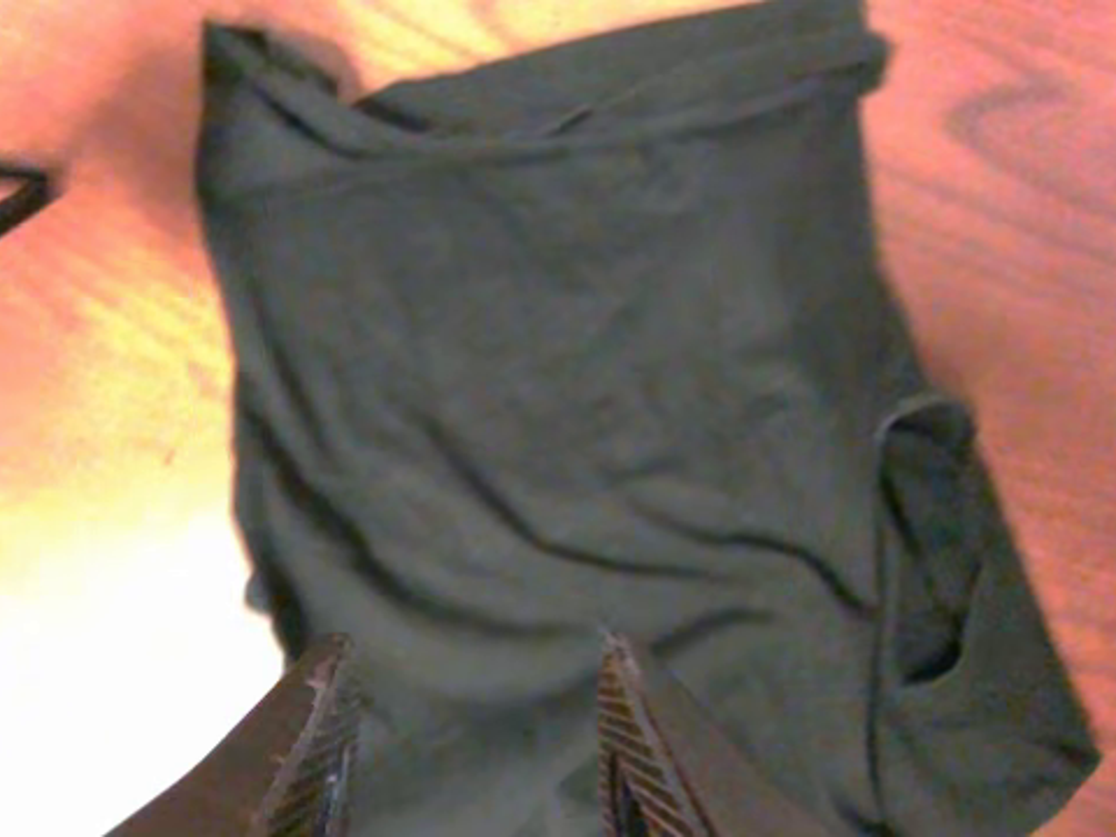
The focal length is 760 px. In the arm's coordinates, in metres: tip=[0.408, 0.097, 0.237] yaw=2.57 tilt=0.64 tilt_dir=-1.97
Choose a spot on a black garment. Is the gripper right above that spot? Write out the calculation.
Black garment: pixel (596, 421)
Spot straight below the gripper: (553, 603)
Gap right in the image ~ 0.020 m
Gap up in the image ~ 0.081 m
Image right, in the arm's axes = (cos(yaw), sin(yaw)) = (cos(2.57), sin(2.57)) = (-0.841, 0.541)
Image up, in the arm's axes = (-sin(yaw), cos(yaw)) = (-0.541, -0.841)
Move = gap right * image right + gap up * image up = 0.020 * (-0.841, 0.541) + 0.081 * (-0.541, -0.841) = (-0.061, -0.057) m
Target = tip + move = (0.408, 0.097) + (-0.061, -0.057) = (0.347, 0.040) m
Length of the move = sqrt((-0.061)**2 + (-0.057)**2) = 0.083 m
Lined up (within 0.02 m)? 0.083 >= 0.02, so no
